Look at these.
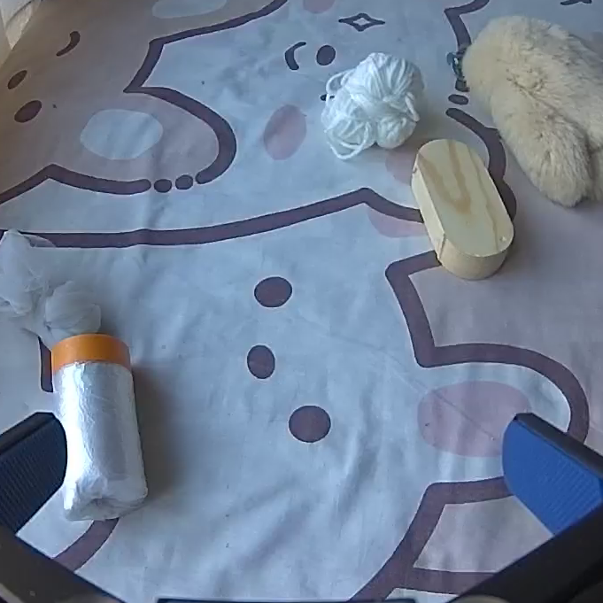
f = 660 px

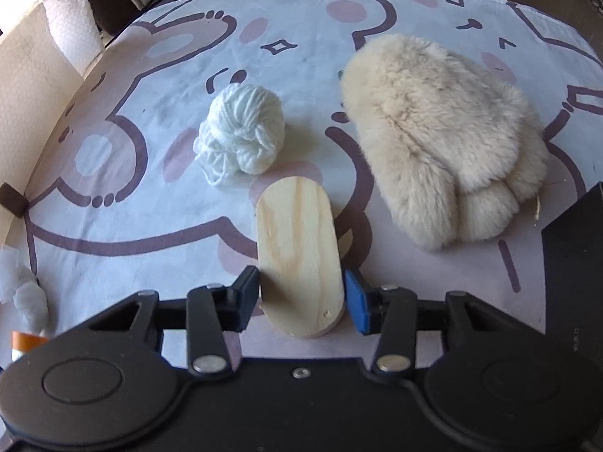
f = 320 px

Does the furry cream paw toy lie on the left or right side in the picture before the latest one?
right
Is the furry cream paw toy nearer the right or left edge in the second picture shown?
right
